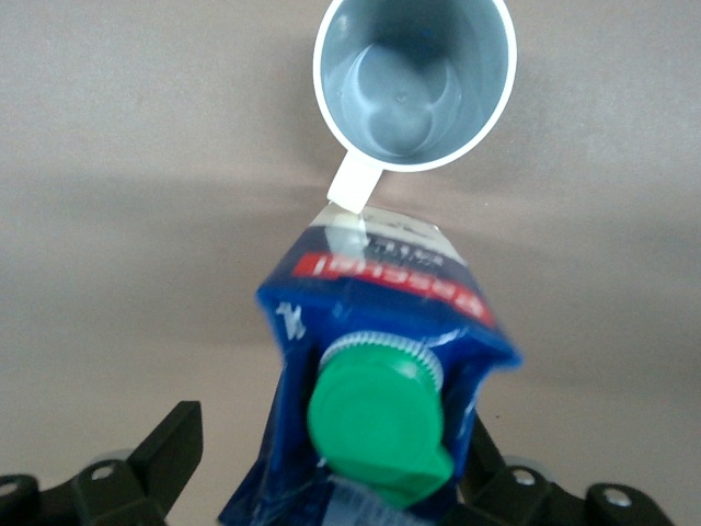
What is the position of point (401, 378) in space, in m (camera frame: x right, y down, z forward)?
(0.011, 0.025, 0.096)

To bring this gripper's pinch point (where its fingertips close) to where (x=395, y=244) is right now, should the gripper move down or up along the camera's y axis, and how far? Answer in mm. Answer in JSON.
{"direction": "up", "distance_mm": 70}

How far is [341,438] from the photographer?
0.333 ft

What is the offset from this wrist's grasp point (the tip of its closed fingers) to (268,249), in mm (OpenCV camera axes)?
(-47, -75, 125)

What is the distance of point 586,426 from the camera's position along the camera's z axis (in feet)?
1.021

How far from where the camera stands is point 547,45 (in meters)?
0.249

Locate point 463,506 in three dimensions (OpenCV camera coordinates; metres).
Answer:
(0.023, 0.049, 0.086)

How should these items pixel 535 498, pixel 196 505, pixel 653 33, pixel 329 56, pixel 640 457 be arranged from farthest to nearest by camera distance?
pixel 196 505 → pixel 640 457 → pixel 653 33 → pixel 329 56 → pixel 535 498

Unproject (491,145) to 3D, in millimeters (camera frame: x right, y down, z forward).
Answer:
(86, -77, 265)

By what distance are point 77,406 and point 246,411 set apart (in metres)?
0.136

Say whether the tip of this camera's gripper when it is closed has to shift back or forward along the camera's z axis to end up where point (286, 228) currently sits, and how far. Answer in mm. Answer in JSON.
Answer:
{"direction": "forward", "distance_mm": 121}

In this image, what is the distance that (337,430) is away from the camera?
0.332ft

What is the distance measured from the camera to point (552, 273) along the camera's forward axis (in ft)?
0.928

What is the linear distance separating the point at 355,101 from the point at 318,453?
0.211 metres

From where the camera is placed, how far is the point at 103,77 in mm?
266

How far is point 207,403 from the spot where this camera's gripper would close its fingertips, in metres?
0.193

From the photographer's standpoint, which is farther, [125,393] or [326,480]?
[125,393]

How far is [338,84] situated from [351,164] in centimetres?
7.7

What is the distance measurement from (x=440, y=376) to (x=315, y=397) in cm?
3.3

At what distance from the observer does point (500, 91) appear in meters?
0.176

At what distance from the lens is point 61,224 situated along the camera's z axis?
293 mm

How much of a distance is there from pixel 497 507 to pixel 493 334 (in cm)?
4.1

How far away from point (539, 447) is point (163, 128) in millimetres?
349

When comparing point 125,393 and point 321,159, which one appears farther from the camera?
point 125,393

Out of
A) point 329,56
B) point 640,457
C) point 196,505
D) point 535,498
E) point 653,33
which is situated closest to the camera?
point 535,498

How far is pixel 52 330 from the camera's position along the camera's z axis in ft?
1.031
